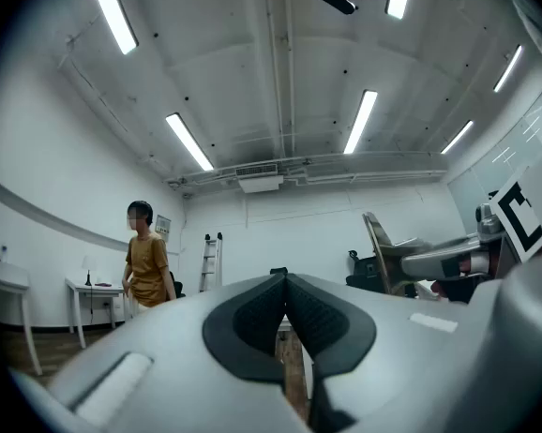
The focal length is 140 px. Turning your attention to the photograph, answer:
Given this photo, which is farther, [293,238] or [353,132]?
[293,238]

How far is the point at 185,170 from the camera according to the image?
11.26 meters

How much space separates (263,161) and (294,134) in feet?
10.00

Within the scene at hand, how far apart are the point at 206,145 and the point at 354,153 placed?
11.25 metres

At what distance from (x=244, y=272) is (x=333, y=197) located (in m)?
10.30

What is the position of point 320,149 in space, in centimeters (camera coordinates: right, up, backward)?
(437.8, 610.4, -1154.6)

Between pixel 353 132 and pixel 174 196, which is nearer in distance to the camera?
pixel 353 132

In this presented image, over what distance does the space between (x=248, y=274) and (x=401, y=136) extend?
19305 mm

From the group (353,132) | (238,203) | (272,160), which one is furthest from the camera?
(238,203)

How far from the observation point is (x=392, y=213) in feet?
35.26

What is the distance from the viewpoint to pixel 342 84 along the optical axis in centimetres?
607.1

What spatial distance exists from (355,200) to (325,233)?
457.7cm

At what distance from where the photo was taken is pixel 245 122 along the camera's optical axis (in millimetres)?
8425

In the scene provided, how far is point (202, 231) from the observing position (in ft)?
42.87

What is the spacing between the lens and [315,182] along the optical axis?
37.038ft

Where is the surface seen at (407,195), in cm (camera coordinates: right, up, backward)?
(1437.1, 212.1, -1100.1)

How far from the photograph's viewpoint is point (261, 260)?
37.275 feet

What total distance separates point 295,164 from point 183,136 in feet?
27.88

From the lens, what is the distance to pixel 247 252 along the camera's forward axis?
38.609 ft

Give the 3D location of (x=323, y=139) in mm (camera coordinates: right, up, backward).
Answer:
(4250, 6499, -10378)

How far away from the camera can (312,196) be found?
12.73 meters

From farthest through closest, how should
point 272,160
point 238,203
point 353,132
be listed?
1. point 238,203
2. point 272,160
3. point 353,132
